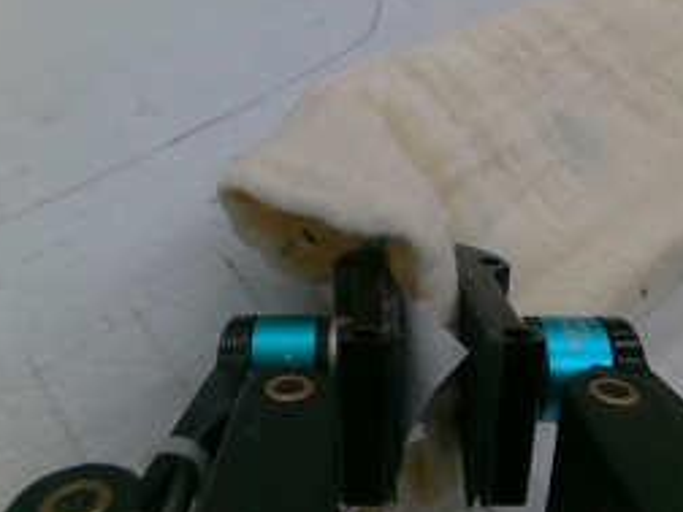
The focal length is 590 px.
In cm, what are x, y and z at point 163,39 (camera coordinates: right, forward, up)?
(-4.4, 14.9, 5.4)

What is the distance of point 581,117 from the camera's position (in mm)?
127

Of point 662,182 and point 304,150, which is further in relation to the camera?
point 662,182

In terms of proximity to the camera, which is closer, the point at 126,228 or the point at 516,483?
the point at 516,483

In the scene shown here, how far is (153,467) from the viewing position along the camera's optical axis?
0.208 feet

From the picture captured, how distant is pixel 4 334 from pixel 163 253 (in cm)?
3.2

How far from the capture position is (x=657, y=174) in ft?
0.397

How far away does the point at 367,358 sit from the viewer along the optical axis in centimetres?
7.4

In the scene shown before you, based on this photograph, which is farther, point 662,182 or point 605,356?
point 662,182

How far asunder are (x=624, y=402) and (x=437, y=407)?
0.093 feet

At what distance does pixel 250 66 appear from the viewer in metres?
0.147

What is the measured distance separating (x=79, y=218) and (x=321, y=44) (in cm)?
7.4

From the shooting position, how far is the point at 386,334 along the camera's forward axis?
0.247 ft

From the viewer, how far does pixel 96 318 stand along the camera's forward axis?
11.1 cm

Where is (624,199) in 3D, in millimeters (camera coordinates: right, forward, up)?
(59, 120, 12)

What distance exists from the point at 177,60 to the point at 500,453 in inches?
4.66

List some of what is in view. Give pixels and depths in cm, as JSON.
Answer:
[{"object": "folded cloth", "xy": [597, 147], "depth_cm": 12.4}]

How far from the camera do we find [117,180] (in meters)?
0.127
